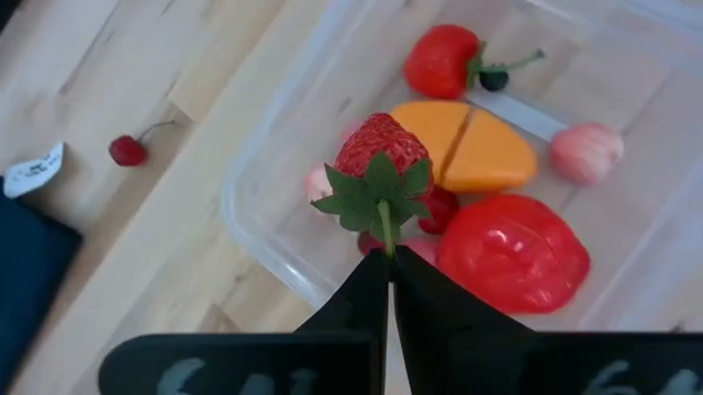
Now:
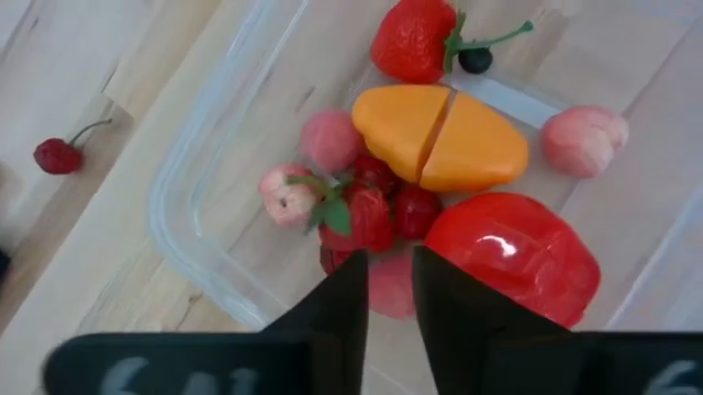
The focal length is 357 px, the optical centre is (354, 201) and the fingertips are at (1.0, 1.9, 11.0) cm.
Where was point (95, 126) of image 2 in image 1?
[160, 126]
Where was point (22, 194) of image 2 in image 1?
[94, 183]
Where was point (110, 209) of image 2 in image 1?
[169, 198]
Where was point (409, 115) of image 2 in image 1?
[434, 127]
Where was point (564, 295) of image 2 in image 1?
[558, 279]
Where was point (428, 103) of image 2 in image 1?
[451, 117]
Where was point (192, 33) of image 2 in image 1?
[247, 48]
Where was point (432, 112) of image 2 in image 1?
[454, 125]
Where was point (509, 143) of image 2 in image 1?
[519, 153]
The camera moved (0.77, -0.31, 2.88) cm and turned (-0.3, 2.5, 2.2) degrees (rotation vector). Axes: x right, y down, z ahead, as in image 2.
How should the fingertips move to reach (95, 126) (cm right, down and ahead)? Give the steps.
Match in image 1: (160, 126)
Lens distortion: small
Without the rotation = (160, 126) rotated by (0.3, -2.5, -2.2) degrees = (136, 130)
Disparity in x = 136 - 95 = 41 px
Pixels from centre = 136 - 354 = -218 px
Depth = (focal length * move right - pixels from centre * move ahead) / disparity = (357 * 0.77 - (-218) * 2.88) / 41 = (274.89 - (-627.84)) / 41 = 902.73 / 41 = 22.0 cm
Right of the camera ≈ -16.2 cm
Down from the camera ≈ -4.7 cm
Offset = (right, down, depth) - fingertips = (-16.2, -4.7, 22.0) - (1.0, 1.9, 11.0) = (-17.2, -6.6, 11.0) cm
Would the fingertips close on that exact spot? no
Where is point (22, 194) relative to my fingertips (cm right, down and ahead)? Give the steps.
Match in image 1: (94, 183)
Lens distortion: small
Without the rotation = (94, 183) rotated by (0.3, -2.5, -2.2) degrees = (69, 191)
Disparity in x = 69 - 22 = 47 px
Pixels from centre = 69 - 354 = -285 px
Depth = (focal length * move right - pixels from centre * move ahead) / disparity = (357 * 0.77 - (-285) * 2.88) / 47 = (274.89 - (-820.8)) / 47 = 1095.69 / 47 = 23.3 cm
Right of the camera ≈ -22.0 cm
Down from the camera ≈ -0.4 cm
Offset = (right, down, depth) - fingertips = (-22.0, -0.4, 23.3) - (1.0, 1.9, 11.0) = (-23.0, -2.3, 12.3) cm
Would the fingertips close on that exact spot? no
